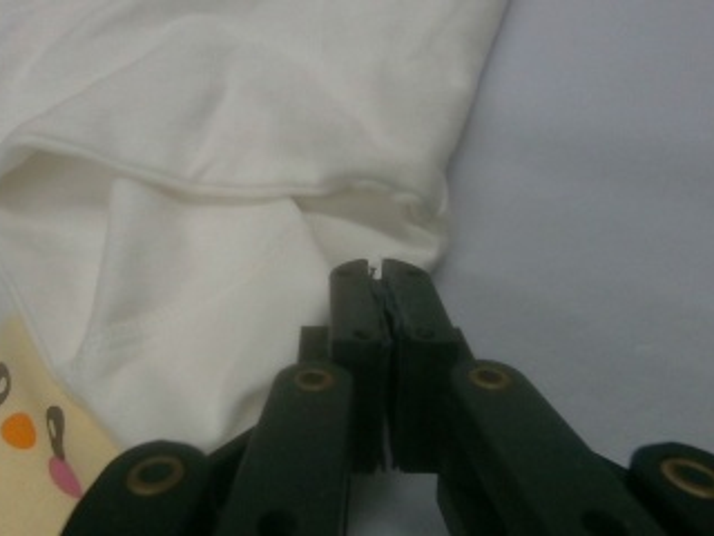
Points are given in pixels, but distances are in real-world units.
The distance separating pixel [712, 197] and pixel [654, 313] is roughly 0.038 m.
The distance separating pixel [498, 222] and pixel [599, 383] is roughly 0.049 m.
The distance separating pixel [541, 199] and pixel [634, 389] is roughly 0.055 m.
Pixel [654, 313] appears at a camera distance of 0.122 m.
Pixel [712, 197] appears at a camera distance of 0.133 m.
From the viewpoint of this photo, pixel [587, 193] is 0.138 m away.
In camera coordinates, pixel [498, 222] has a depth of 0.139 m.
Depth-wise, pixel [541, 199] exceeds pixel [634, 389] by 0.024 m.
